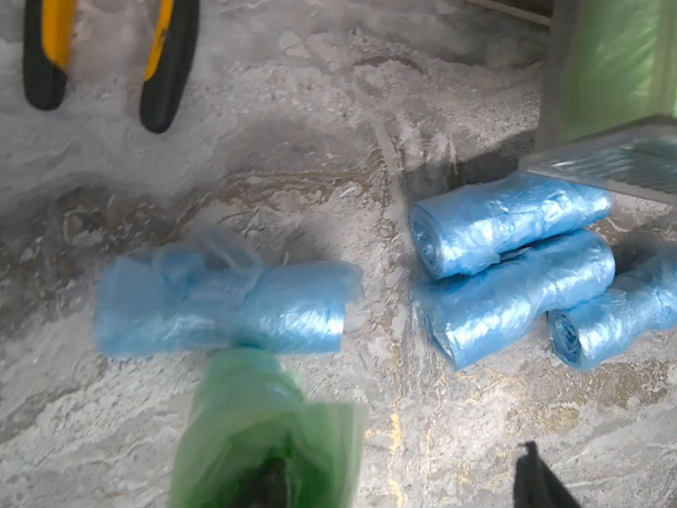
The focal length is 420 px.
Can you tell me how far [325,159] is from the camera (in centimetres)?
22.3

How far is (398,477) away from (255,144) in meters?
0.178

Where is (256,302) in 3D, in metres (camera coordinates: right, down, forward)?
(-0.032, 0.019, 0.183)

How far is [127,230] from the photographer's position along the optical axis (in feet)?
0.695

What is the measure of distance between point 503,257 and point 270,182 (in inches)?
4.92

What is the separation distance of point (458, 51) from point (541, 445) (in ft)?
0.728

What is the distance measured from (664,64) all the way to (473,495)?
216mm

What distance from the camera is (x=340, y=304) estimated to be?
18.6cm

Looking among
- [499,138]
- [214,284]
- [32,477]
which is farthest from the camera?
[499,138]

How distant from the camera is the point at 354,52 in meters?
0.226

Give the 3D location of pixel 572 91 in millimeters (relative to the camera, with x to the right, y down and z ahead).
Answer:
(79, -51, 129)

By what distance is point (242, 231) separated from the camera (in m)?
0.218

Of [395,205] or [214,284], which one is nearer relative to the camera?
[214,284]

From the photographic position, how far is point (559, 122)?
5.28 inches

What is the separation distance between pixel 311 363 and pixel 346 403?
2.7cm

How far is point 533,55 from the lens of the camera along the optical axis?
0.787 ft

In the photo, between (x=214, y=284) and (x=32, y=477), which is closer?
(x=214, y=284)

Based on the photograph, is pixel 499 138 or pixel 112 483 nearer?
pixel 112 483

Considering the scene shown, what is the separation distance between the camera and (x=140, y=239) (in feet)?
0.696

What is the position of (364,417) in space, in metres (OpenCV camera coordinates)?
(0.015, 0.080, 0.221)

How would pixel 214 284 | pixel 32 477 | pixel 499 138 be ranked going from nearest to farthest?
pixel 214 284 → pixel 32 477 → pixel 499 138

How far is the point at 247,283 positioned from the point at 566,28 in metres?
0.153

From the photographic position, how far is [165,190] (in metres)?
0.214
